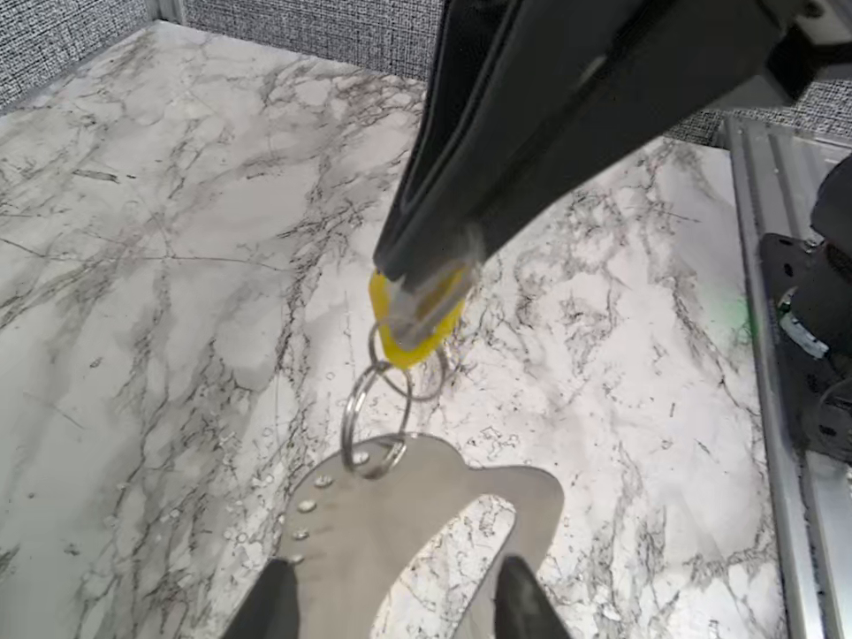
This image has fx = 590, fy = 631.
the yellow-tagged key at (408, 345) z-depth: 114mm
shift to point the gripper at the yellow-tagged key at (408, 345): right 5mm, then up 22mm
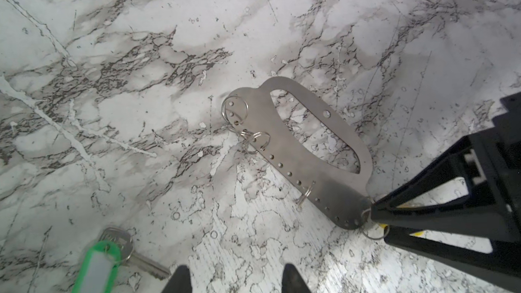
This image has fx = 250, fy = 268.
the green key at (94, 277) z-depth: 162mm
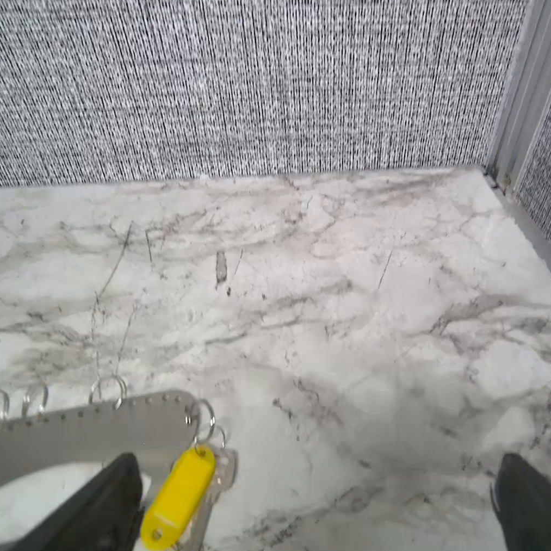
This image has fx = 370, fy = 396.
the yellow-tagged key at (179, 499) z-depth: 193mm
